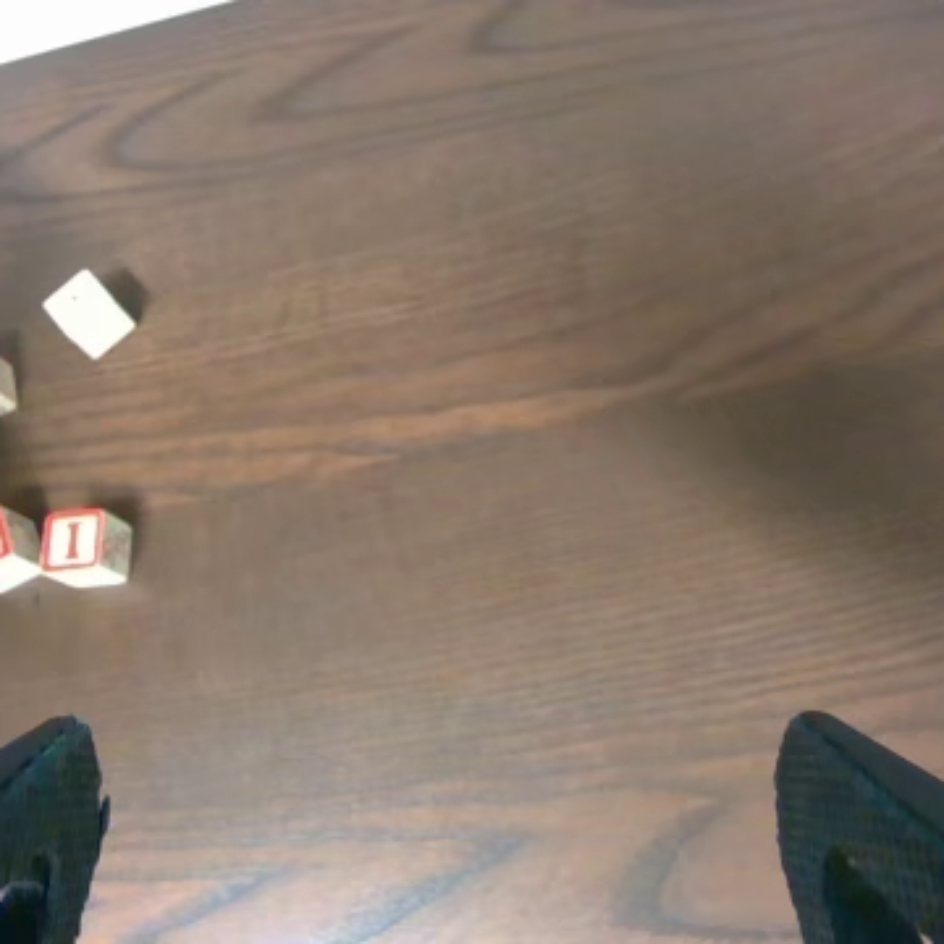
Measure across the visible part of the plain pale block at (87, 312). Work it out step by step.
True size ~ 3.9 cm
Endpoints: (64, 287), (115, 343)
Size in the image = sqrt((115 - 64)**2 + (343 - 287)**2) = 76 px
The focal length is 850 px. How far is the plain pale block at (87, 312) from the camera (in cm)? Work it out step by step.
Depth = focal length * true size / size in the image = 850 * 3.9 / 76 = 43.6 cm
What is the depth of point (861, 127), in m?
0.448
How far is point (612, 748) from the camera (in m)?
0.362
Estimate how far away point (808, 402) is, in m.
0.400
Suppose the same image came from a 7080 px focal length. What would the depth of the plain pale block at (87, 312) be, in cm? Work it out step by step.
Depth = focal length * true size / size in the image = 7080 * 3.9 / 76 = 363.3 cm
